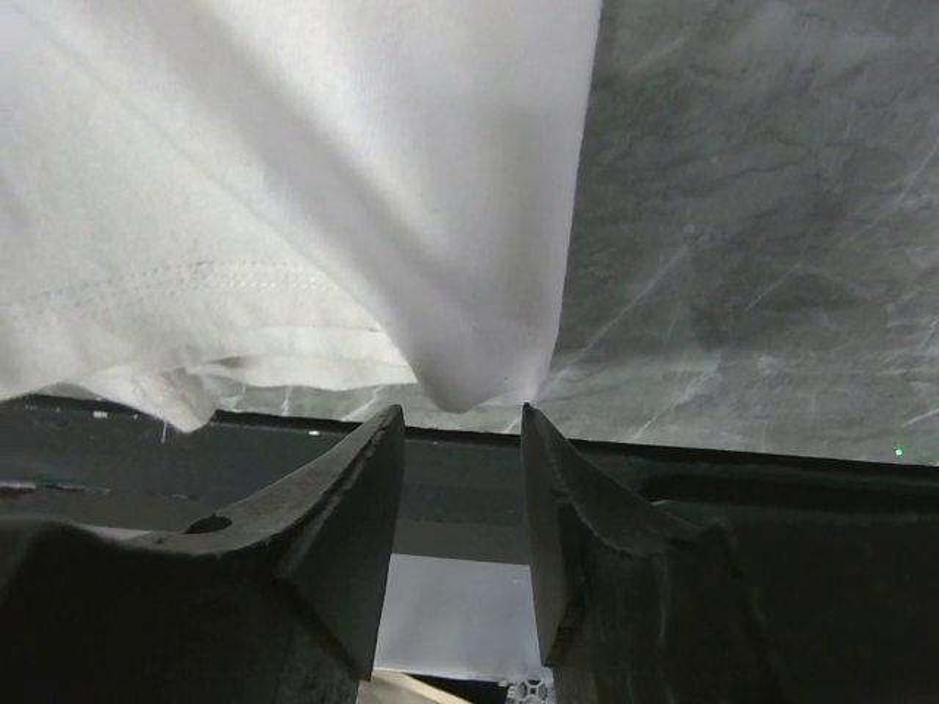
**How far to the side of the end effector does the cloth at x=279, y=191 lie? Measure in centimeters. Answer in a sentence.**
The off-center distance of the cloth at x=279, y=191 from the gripper centerline is 3.1 cm to the left.

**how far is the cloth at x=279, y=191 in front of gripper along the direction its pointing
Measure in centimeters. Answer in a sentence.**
The along-axis distance from the fingertips to the cloth at x=279, y=191 works out to 0.6 cm.

